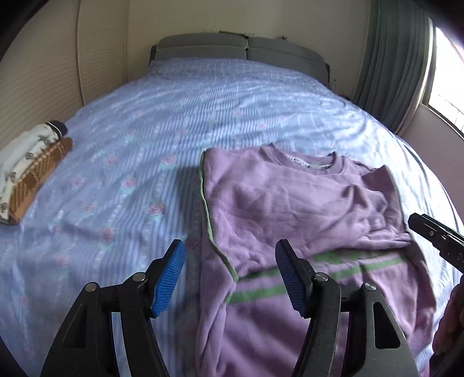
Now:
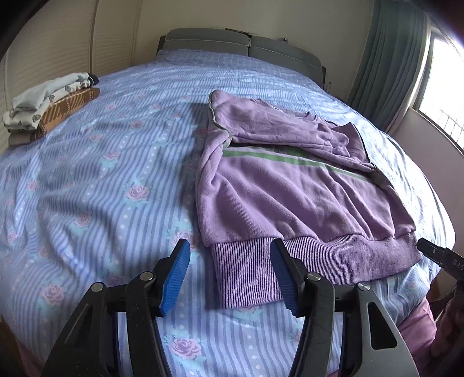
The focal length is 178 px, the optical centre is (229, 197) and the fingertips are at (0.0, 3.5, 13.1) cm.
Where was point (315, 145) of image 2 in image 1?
[351, 240]
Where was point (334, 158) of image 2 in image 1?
[370, 245]
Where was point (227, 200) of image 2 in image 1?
out of view
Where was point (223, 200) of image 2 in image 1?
out of view
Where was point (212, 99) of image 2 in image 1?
[205, 174]
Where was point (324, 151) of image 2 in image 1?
[359, 240]
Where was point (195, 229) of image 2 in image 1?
out of view
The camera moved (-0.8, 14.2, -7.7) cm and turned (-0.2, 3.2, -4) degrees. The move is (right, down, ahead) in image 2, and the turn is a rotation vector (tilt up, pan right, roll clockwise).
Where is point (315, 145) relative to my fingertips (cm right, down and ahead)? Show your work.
Same point in image 1: (351, 240)
Lens distortion: too large to triangulate
Depth ≈ 25.2 cm
Right of the camera ≈ 13.7 cm
Down from the camera ≈ -8.2 cm
Offset = (right, down, depth) - fingertips = (13.7, -8.2, 25.2) - (0.0, 3.5, 13.1) = (13.7, -11.7, 12.1) cm
Between the fingers? no
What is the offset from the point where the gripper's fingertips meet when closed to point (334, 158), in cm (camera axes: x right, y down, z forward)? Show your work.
Same point in image 1: (370, 245)
Lens distortion: too large to triangulate
Depth ≈ 26.0 cm
Right of the camera ≈ 17.9 cm
Down from the camera ≈ -6.6 cm
Offset = (right, down, depth) - fingertips = (17.9, -6.6, 26.0) - (0.0, 3.5, 13.1) = (17.9, -10.1, 12.9) cm
Between the fingers? no
